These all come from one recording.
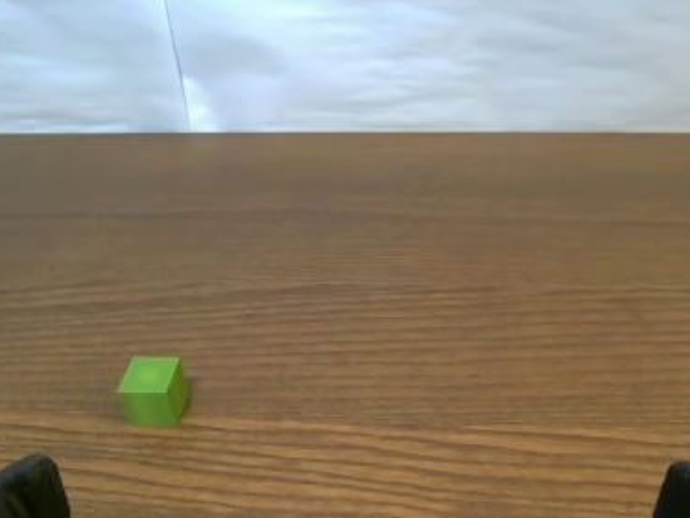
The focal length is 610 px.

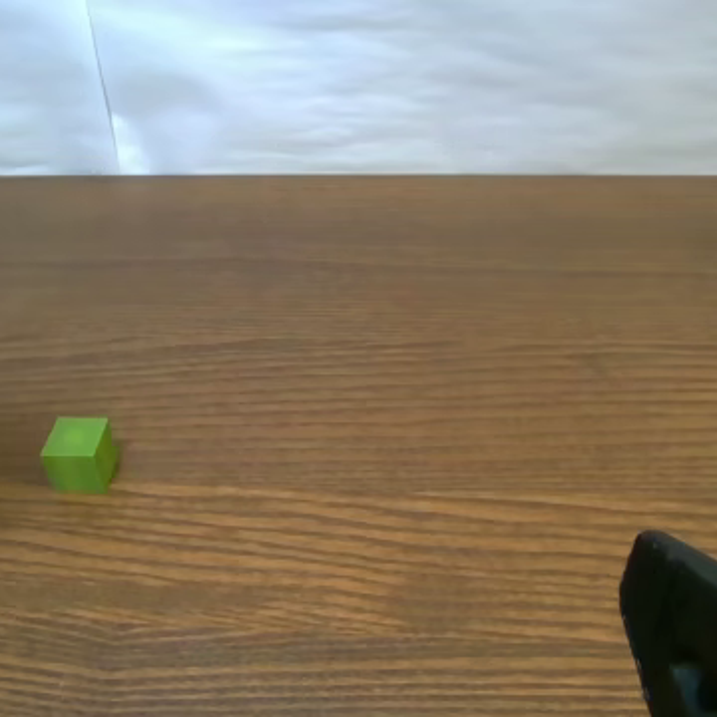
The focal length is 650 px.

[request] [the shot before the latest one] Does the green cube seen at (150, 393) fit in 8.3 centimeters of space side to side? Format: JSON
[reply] {"answer": true}
